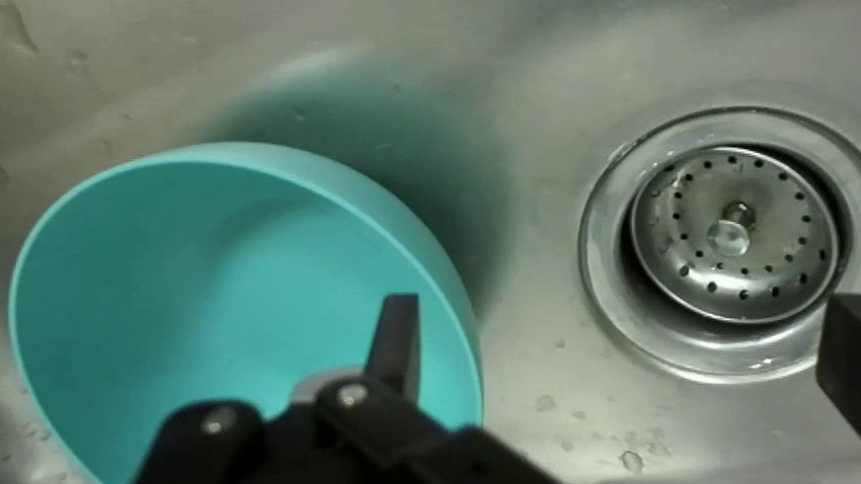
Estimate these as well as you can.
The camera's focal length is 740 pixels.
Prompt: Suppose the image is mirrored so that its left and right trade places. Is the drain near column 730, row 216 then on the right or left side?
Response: left

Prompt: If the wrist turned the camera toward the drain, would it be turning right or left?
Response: right

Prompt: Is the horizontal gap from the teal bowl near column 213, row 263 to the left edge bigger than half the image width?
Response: no

